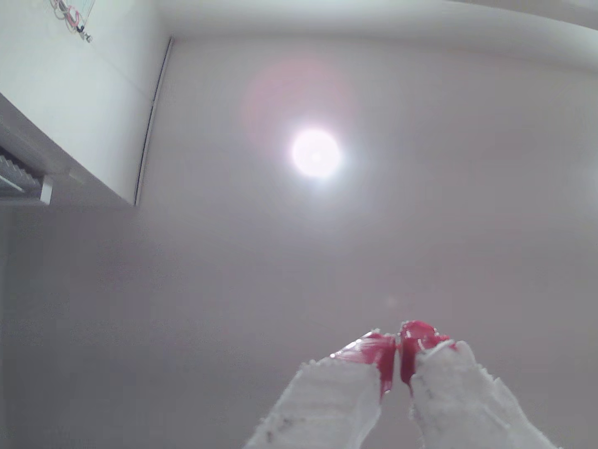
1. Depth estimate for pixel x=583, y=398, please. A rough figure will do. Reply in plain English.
The camera is 1.2 m from pixel x=583, y=398.
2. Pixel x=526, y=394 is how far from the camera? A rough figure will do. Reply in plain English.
It's 1.2 m away.
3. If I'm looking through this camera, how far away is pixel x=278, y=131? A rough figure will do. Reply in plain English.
That's 1.4 m.
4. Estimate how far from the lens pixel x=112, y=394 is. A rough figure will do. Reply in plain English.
About 1.3 m.
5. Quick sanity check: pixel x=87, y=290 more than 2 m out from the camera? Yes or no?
no
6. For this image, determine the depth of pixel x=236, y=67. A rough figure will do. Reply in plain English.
I'd say 1.5 m.
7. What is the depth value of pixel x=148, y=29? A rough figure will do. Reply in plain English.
Estimated at 1.3 m.
